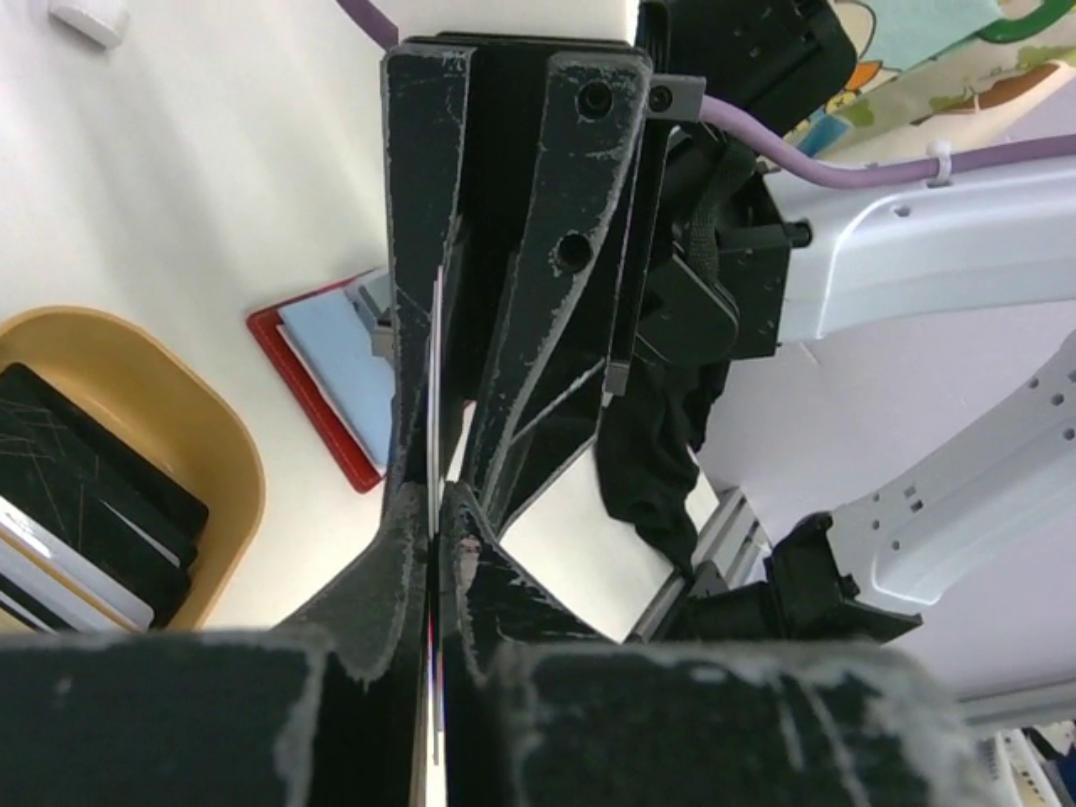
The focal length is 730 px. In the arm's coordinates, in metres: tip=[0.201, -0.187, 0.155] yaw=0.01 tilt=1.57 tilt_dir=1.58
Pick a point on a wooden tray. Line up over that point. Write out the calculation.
Wooden tray: pixel (89, 352)
Where the gripper would land: (102, 677)
Offset right in the picture ≈ -0.046 m
Offset up in the picture ≈ 0.095 m
Picture right, in the arm's axes = (cos(yaw), sin(yaw)) = (cos(0.01), sin(0.01)) = (1.000, 0.010)
Picture up, in the arm's axes = (-sin(yaw), cos(yaw)) = (-0.010, 1.000)
Move = offset right × picture right + offset up × picture up = -0.046 × (1.000, 0.010) + 0.095 × (-0.010, 1.000) = (-0.047, 0.095) m
Target = tip + move = (0.201, -0.187) + (-0.047, 0.095) = (0.154, -0.092) m
Distance to move = √((-0.047)² + 0.095²) = 0.106 m
Lined up to begin with (within 0.02 m)? 0.106 ≥ 0.02, so no
